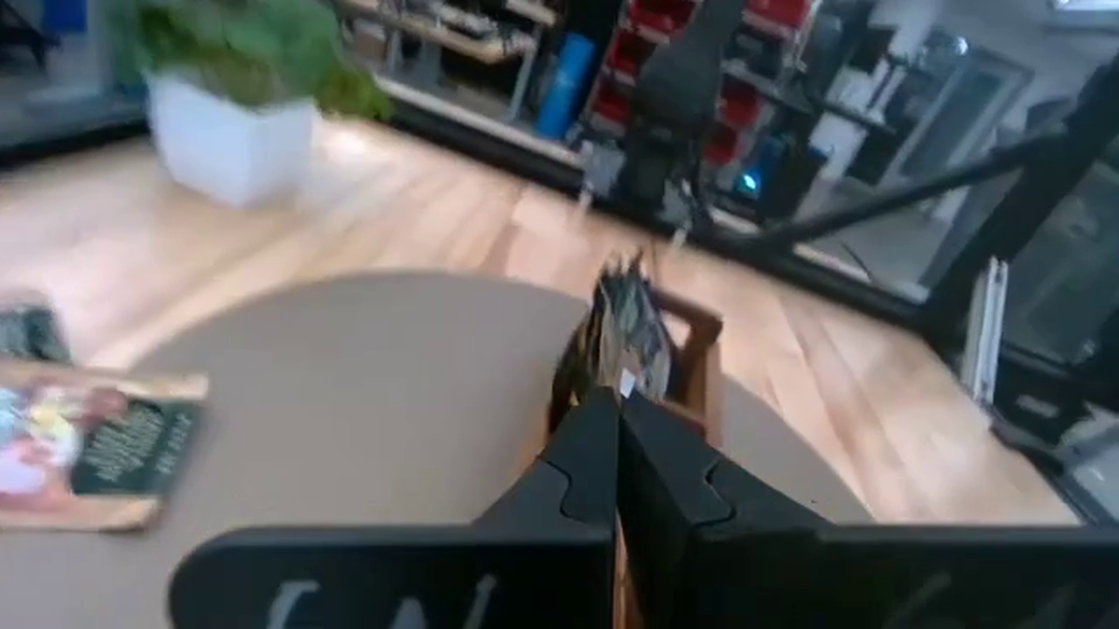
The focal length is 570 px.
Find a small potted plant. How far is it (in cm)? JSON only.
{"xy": [242, 62], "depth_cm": 30.1}
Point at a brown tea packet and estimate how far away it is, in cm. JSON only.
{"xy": [98, 427], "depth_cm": 19.5}
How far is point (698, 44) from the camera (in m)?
0.54
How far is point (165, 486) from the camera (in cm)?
18.9
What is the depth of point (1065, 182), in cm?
53.7
